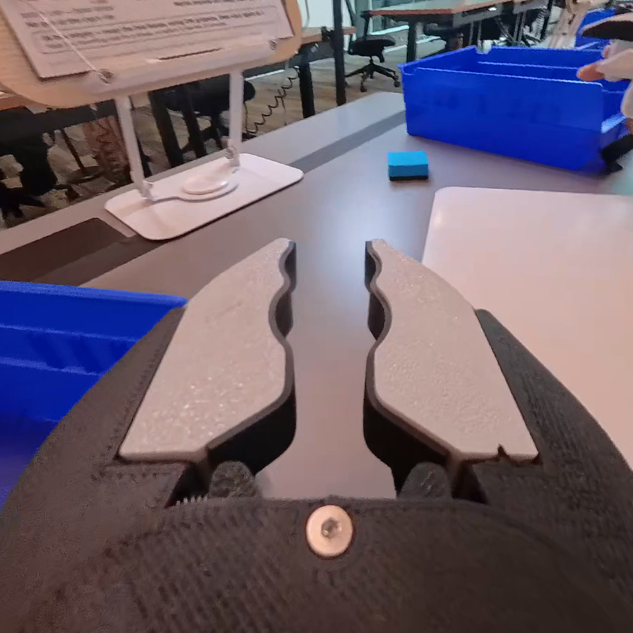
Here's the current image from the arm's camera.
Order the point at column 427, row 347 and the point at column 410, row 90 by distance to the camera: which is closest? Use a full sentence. In the comparison between the point at column 427, row 347 and the point at column 410, row 90, the closer to the camera is the point at column 427, row 347.
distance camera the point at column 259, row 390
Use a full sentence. In this image, the depth of the point at column 259, row 390 is roughly 77 mm.
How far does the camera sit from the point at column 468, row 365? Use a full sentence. The distance between the lens and the point at column 468, row 365 is 80 mm.
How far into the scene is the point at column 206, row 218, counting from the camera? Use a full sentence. The camera is separated from the point at column 206, row 218 by 434 mm.
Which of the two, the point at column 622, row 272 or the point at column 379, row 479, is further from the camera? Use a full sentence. As for the point at column 622, row 272 and the point at column 379, row 479, the farther away is the point at column 622, row 272.
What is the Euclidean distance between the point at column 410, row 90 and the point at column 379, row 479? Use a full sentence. A straight line from the point at column 410, row 90 to the point at column 379, row 479 would be 547 mm long.
